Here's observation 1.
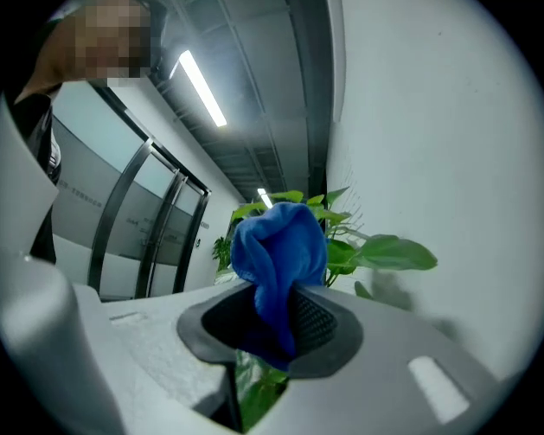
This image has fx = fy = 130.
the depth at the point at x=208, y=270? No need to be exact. 10 feet
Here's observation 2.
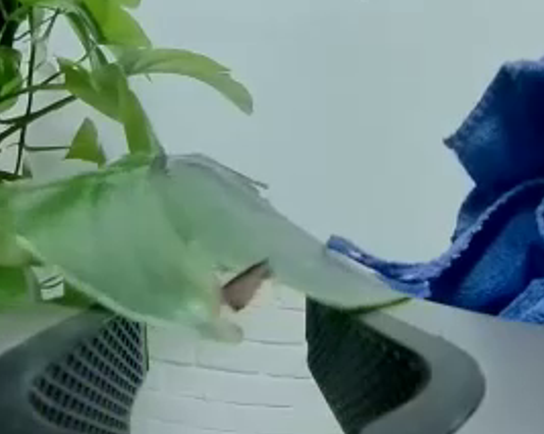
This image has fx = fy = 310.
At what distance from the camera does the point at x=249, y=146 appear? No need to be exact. 2 feet
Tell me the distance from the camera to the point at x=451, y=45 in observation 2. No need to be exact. 2 feet
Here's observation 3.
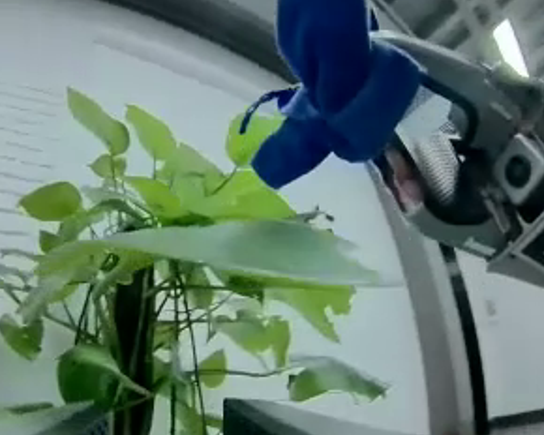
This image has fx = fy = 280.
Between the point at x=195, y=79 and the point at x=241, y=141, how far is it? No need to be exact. 4 feet
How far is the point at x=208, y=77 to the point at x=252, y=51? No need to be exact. 3 feet
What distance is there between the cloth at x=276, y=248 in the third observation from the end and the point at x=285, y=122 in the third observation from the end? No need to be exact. 7 feet
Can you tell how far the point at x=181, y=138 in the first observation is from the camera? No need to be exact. 7 feet
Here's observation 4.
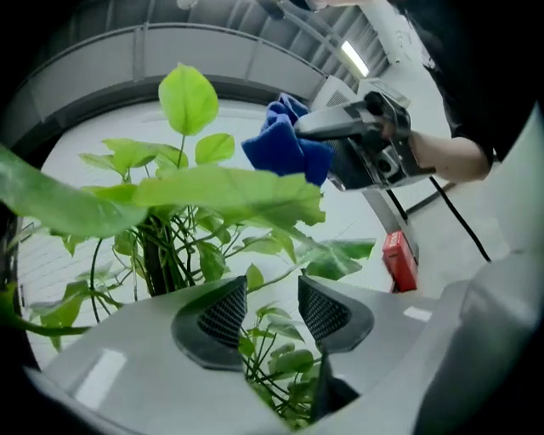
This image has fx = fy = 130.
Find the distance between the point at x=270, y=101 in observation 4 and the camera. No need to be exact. 6 feet
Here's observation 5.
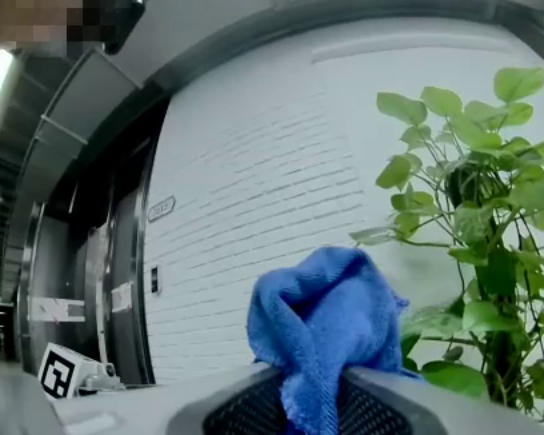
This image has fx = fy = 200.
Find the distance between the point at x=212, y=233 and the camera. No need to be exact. 3 feet
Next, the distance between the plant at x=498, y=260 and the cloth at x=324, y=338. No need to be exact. 1 foot
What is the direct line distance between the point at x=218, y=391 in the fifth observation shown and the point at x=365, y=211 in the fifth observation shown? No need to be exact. 3 feet
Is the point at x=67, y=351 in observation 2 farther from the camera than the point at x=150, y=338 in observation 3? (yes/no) no
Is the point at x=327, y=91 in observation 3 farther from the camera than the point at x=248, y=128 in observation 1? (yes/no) no
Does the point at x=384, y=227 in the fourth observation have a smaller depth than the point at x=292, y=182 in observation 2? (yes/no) no
